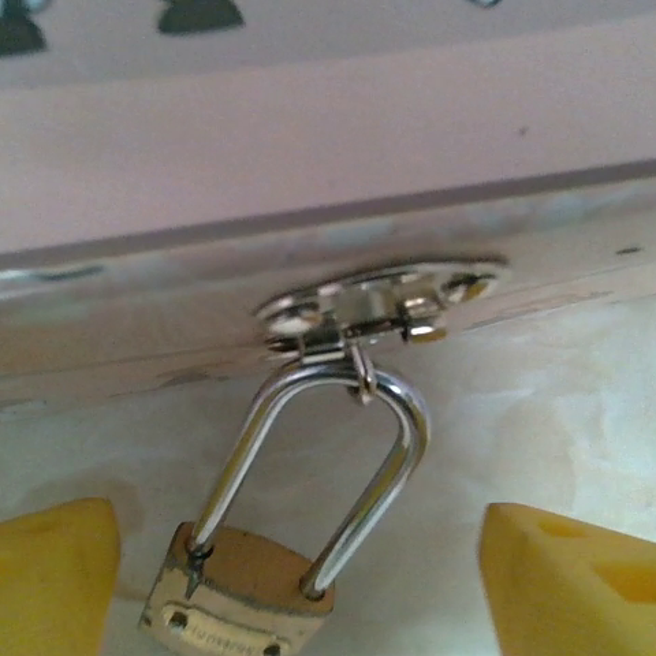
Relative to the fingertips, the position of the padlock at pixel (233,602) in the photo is lower.
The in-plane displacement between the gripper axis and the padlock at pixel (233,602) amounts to 1.1 centimeters to the left and 0.7 centimeters down.
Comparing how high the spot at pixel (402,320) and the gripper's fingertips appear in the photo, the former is higher.
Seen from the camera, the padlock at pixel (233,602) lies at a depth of 8.9 centimeters.
